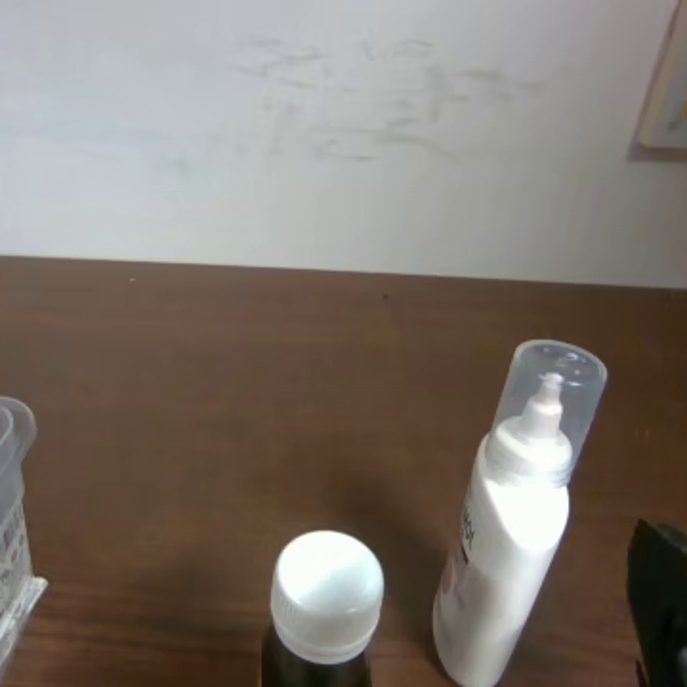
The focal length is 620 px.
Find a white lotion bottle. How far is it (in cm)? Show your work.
Location: (516, 506)
Endpoints: (463, 500), (564, 529)
Size in the image = √((564 - 463)² + (529 - 500)²) = 105 px
Actual size ≈ 3.6 cm
Depth = focal length · actual size / size in the image = 620 · 3.6 / 105 = 21.3 cm
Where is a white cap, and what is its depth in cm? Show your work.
Location: (329, 584)
Endpoints: (271, 597), (382, 597)
Size in the image = 382 - 271 = 111 px
Actual size ≈ 2.9 cm
Depth = focal length · actual size / size in the image = 620 · 2.9 / 111 = 16.2 cm
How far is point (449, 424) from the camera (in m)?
0.413
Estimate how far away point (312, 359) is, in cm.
47.7
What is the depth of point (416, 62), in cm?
56.3
